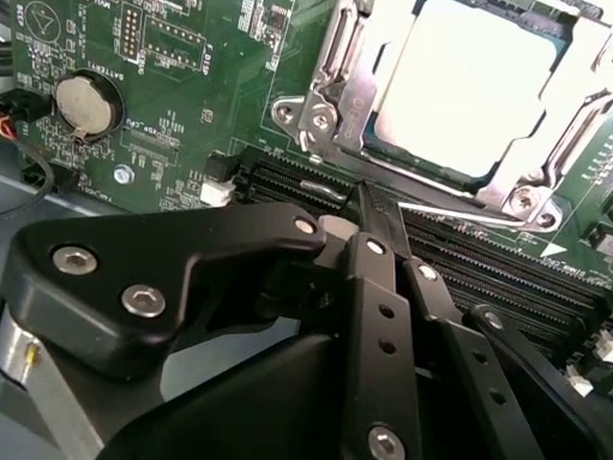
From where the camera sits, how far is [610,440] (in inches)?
3.41

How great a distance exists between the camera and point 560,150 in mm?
140

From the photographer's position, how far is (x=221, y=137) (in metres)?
0.170

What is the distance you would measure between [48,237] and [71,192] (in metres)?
0.129

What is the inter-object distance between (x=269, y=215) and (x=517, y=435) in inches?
2.68

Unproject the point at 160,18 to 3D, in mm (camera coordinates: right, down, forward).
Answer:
(-46, -66, 154)

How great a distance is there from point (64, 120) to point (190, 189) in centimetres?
4.9

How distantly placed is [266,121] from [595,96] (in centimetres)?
10.1

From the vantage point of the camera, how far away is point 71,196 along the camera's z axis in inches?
7.64

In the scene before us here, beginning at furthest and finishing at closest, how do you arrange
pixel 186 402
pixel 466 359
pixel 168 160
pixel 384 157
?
1. pixel 168 160
2. pixel 384 157
3. pixel 466 359
4. pixel 186 402

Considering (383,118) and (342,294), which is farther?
(383,118)

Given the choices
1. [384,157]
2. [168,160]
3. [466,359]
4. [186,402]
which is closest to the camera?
[186,402]

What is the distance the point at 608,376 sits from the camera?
18.5cm

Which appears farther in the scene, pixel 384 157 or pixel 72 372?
pixel 384 157

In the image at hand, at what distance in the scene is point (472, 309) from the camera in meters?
0.119

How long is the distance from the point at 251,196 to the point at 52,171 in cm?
7.4

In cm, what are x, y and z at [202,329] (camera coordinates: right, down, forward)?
(-2.2, 2.1, 10.2)

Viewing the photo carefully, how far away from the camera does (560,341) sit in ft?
0.574

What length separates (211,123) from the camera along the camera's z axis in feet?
0.551

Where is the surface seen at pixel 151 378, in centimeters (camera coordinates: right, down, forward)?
(-2.5, 2.4, 7.6)

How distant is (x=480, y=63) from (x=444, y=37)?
0.012m

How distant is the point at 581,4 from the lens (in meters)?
0.122

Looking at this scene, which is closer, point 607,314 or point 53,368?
point 53,368
